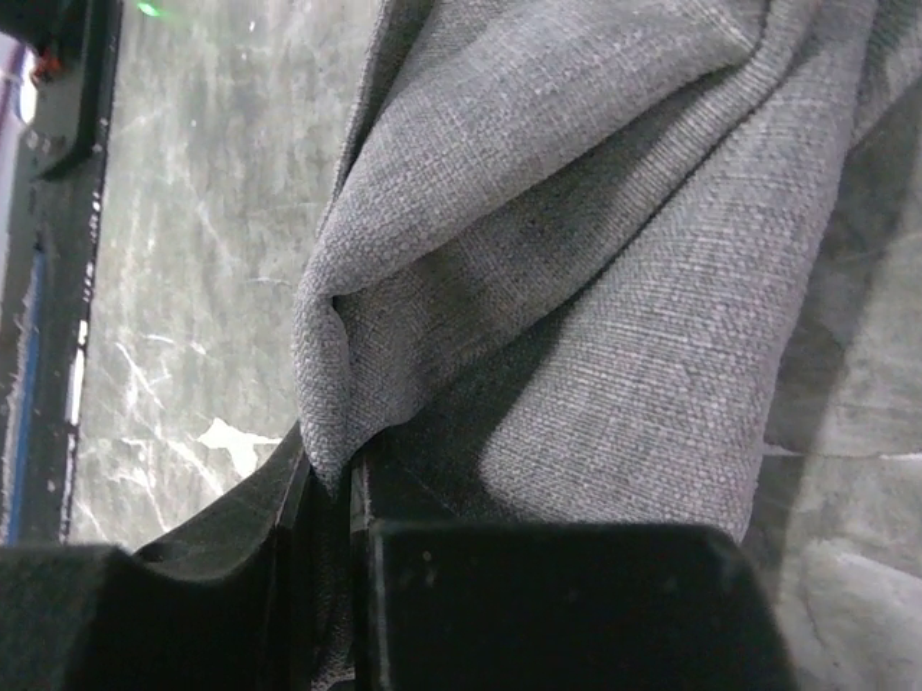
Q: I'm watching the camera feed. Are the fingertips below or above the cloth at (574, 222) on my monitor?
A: below
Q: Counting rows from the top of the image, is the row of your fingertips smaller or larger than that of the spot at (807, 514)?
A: smaller
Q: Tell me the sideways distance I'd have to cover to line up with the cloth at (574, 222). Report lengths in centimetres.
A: right by 3.7
